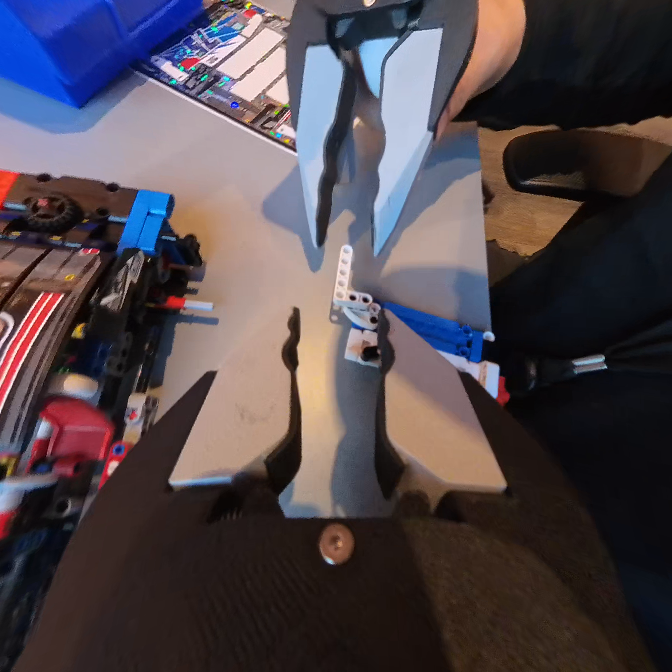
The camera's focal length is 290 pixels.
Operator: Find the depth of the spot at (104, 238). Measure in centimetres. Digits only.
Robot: 14.6
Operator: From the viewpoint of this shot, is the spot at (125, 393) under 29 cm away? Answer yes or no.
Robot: yes
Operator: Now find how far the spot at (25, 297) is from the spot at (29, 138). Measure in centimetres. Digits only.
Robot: 19.5
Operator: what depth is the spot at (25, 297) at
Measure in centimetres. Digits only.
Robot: 11.2
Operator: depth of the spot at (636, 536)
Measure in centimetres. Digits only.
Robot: 14.4
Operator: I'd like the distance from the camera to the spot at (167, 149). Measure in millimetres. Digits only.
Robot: 230
